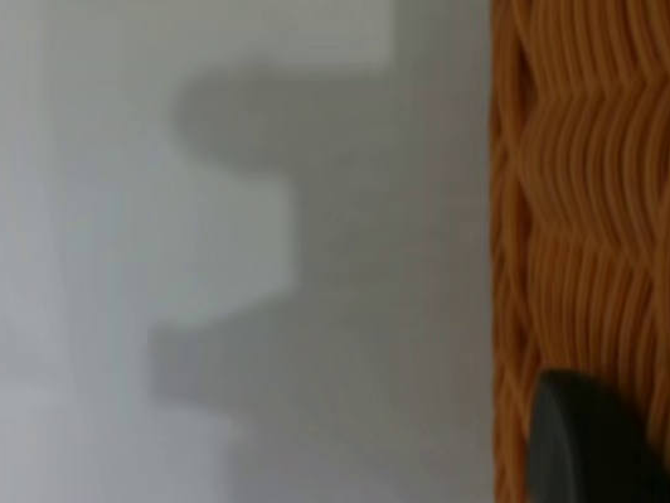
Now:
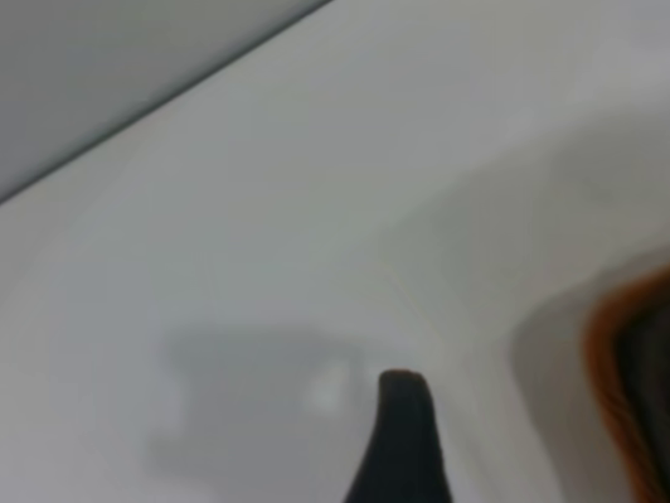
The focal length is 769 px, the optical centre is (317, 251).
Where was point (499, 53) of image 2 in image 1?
out of view
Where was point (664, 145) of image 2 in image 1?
out of view
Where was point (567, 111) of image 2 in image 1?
out of view
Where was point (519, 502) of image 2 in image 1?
out of view
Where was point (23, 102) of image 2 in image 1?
out of view
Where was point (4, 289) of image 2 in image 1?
out of view
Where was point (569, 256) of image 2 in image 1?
out of view
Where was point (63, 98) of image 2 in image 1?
out of view
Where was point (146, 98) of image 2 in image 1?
out of view
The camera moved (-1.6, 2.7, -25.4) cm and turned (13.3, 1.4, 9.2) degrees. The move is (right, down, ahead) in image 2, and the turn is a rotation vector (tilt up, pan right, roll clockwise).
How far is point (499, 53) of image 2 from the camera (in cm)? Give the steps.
Match in image 1: out of view, so can't triangulate
Depth by eye: about 52.5 cm
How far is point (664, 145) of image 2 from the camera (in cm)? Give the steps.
Match in image 1: out of view, so can't triangulate
Depth by eye: about 51.4 cm
